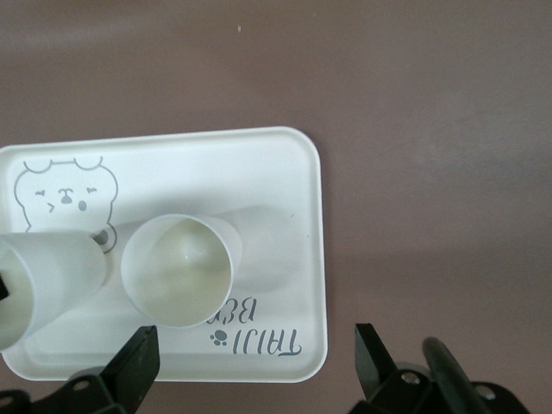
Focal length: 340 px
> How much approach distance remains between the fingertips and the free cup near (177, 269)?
about 0.123 metres
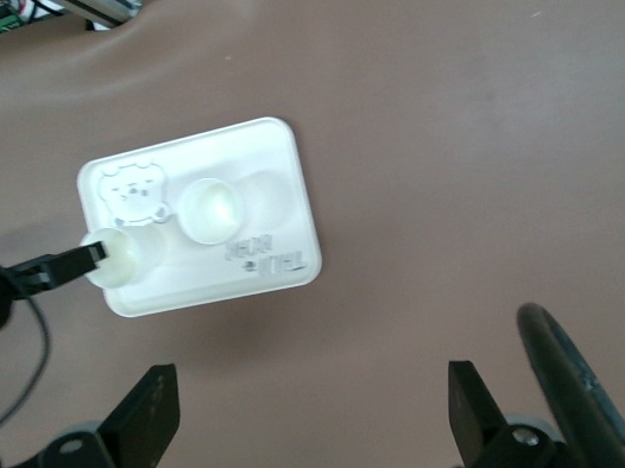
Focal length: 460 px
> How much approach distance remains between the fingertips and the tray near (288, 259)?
about 0.433 metres
